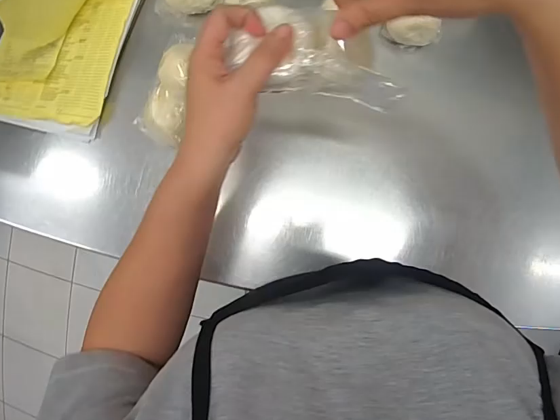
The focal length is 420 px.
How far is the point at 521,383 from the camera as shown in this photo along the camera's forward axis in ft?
0.571

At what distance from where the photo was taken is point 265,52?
26.9 cm

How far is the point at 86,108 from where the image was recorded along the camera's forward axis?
45.6 centimetres

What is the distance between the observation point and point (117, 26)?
457 millimetres

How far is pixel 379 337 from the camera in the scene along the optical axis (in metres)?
0.221

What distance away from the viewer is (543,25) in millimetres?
160

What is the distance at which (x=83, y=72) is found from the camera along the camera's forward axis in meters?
0.460

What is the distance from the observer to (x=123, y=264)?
0.312 meters

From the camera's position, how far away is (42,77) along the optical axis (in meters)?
0.465
